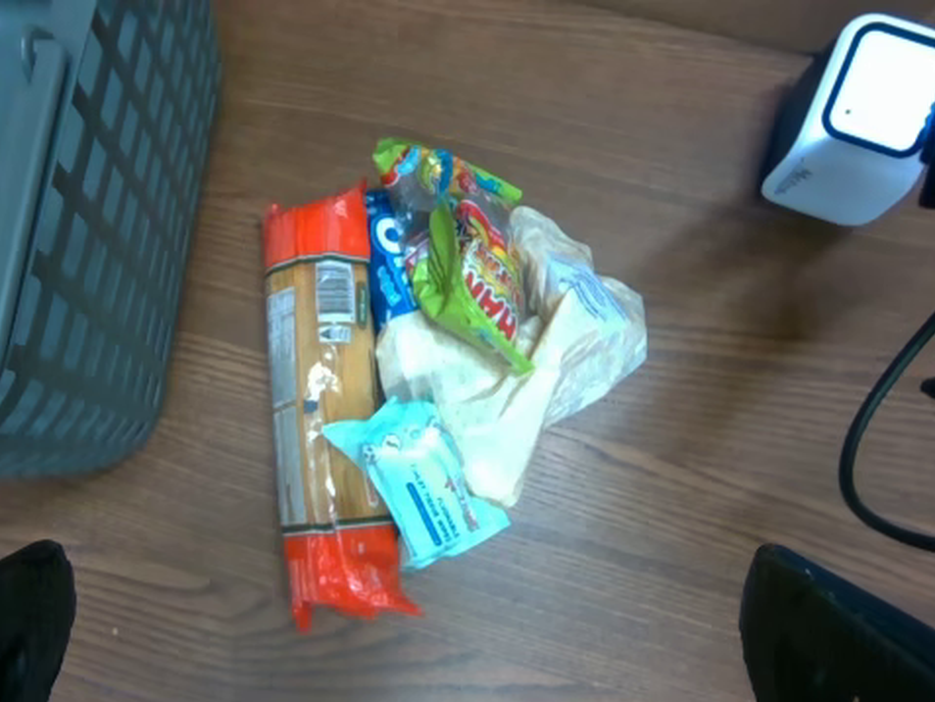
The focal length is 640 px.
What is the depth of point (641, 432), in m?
0.464
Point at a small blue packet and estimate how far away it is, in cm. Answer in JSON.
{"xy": [400, 444], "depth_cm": 39.2}
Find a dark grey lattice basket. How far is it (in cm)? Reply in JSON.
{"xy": [59, 89], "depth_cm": 23.4}
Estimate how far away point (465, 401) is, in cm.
42.3
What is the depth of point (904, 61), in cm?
45.1
